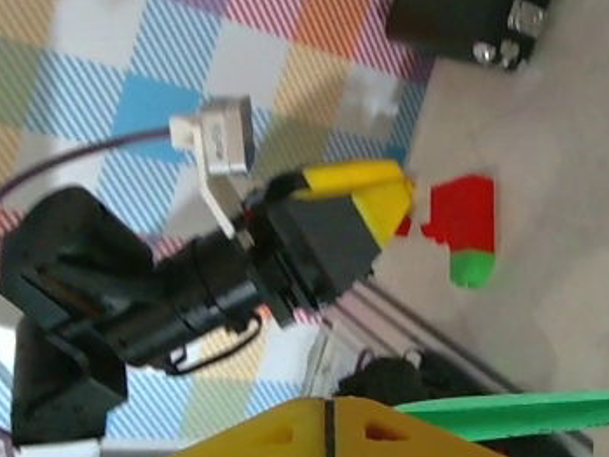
Is the spot at (433, 109) farther from the camera than the spot at (143, 349)?
A) No B) Yes
B
What depth would a depth sensor at the camera report for the spot at (384, 208)?
A) 26.0cm B) 37.4cm
B
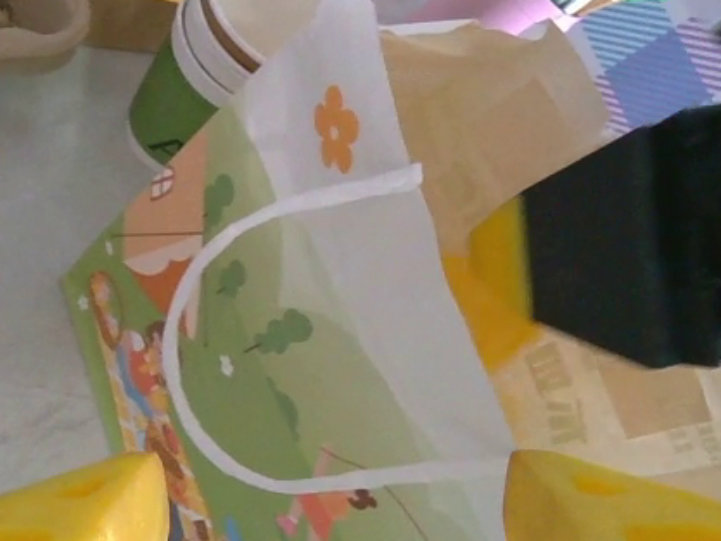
Is the spot at (633, 534) farther from the camera than the spot at (237, 163)?
A) No B) Yes
A
What depth would a depth sensor at the camera report for the spot at (248, 187)?
A) 24.0cm B) 12.8cm C) 3.7cm D) 6.9cm
A
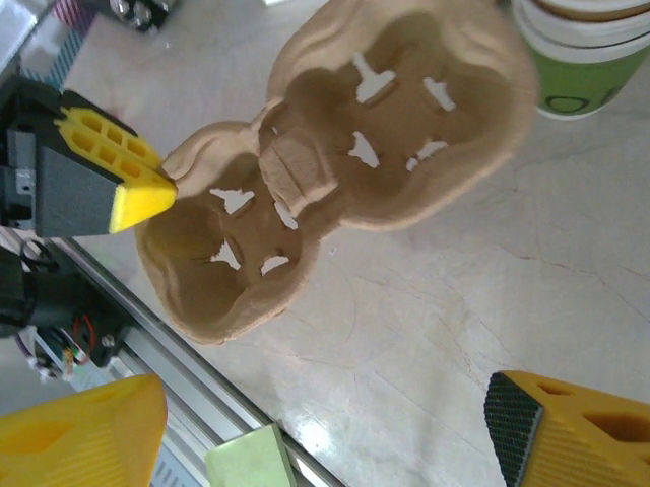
Is the spot at (94, 453) farther from the camera than the spot at (571, 339)?
A) No B) Yes
A
What depth would a depth sensor at the camera report for the spot at (308, 65)?
A) 10.5cm B) 19.2cm
B
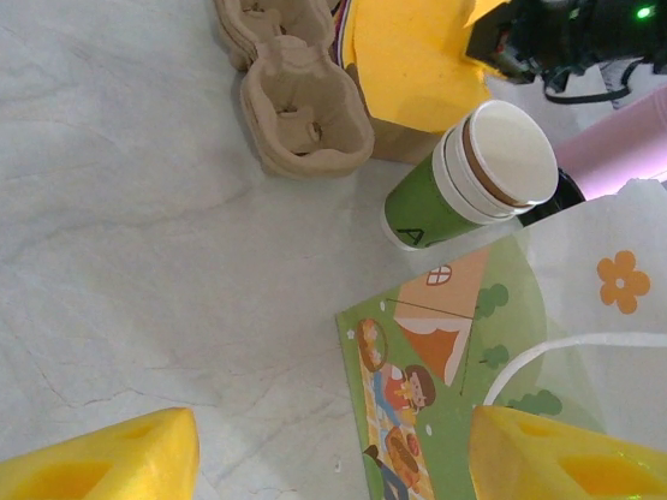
Is the spot at (394, 472) farther from the camera than the spot at (76, 451)?
A) Yes B) No
A
What depth would a depth sensor at the camera report for the spot at (630, 453)?
A) 7.0cm B) 2.1cm C) 3.8cm
A
